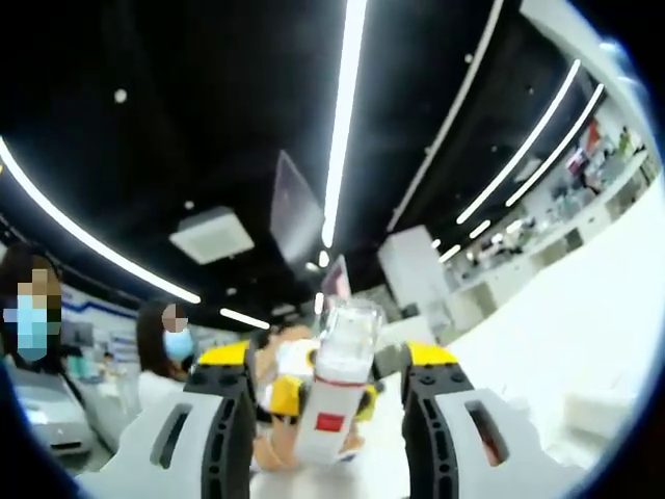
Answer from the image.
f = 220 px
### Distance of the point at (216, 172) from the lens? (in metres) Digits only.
2.13

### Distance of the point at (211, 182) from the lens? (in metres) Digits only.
2.21

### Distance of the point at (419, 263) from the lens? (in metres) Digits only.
4.21

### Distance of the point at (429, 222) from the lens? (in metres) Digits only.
4.49

